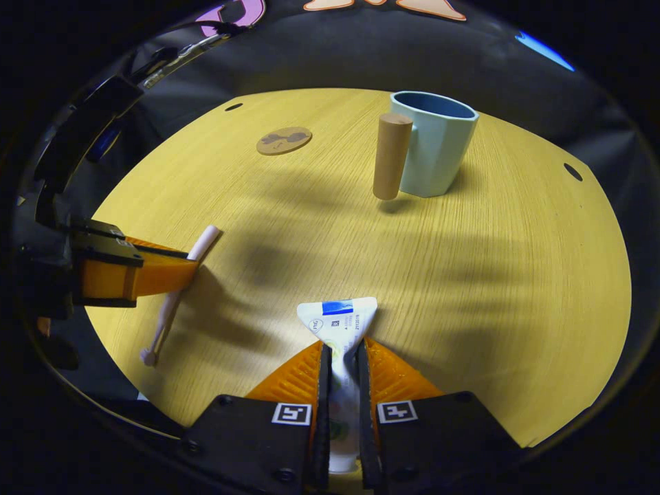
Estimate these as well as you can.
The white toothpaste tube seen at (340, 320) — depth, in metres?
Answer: 0.132
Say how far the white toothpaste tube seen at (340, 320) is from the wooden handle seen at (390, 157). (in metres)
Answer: 0.128
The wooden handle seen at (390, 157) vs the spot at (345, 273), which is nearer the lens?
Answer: wooden handle seen at (390, 157)
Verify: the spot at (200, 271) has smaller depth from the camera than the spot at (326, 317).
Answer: no
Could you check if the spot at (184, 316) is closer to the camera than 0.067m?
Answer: no
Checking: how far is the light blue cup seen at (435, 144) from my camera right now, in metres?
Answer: 0.142
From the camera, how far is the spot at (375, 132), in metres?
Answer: 0.277
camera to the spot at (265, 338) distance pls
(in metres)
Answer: 0.150
